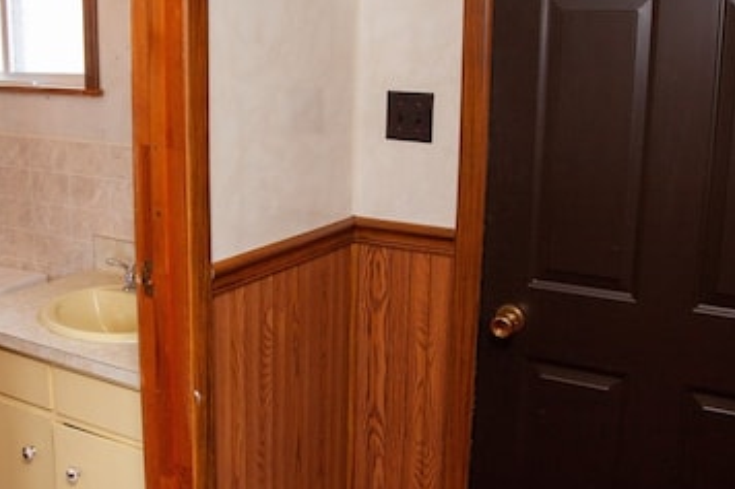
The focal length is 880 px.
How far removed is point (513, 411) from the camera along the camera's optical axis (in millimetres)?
2119

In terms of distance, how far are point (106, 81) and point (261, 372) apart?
119cm

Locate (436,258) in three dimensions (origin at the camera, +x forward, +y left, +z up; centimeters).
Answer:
(214, -17, -3)

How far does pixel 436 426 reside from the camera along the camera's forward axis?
222 cm

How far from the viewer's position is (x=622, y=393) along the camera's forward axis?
1.99 metres

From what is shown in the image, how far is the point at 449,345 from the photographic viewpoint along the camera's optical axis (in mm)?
2159

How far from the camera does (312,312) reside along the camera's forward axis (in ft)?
6.82

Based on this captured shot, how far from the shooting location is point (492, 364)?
2.12 meters

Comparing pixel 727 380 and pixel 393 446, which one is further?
pixel 393 446

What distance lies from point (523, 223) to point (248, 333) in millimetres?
665

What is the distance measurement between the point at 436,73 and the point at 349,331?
0.69m

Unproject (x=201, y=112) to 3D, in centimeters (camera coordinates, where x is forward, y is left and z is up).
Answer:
(162, 31, 25)

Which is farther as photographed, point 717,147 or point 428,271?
point 428,271

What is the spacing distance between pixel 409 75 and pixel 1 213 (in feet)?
5.49

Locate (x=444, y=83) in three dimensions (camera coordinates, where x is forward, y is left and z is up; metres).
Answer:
(2.04, -0.18, 0.37)

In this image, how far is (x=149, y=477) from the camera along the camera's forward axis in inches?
72.0

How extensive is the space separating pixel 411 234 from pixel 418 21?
1.66 feet

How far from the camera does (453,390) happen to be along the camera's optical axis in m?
2.17

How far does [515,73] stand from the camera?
1951mm

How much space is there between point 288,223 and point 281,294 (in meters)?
0.16
